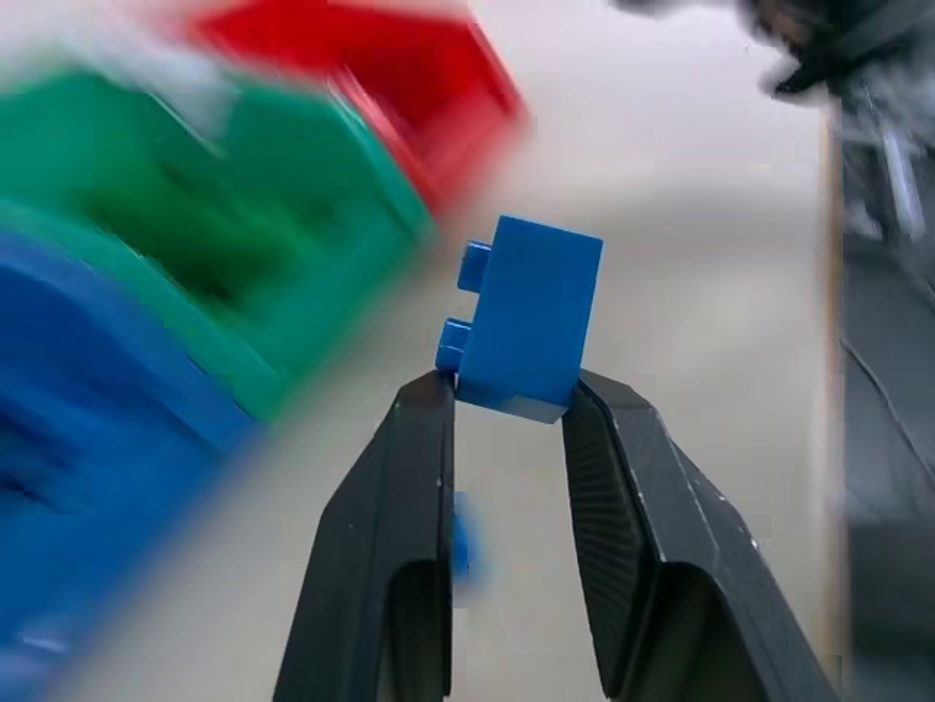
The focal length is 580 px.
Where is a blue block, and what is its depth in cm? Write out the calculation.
Position in the image: (528, 313)
Edges: (496, 409), (543, 224)
Size in the image = √((543 - 496)² + (409 - 224)²) = 191 px
True size ≈ 3.4 cm
Distance = focal length × true size / size in the image = 580 × 3.4 / 191 = 10.3 cm
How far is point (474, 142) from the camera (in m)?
0.293
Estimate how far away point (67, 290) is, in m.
0.168
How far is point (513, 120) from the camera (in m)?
0.328
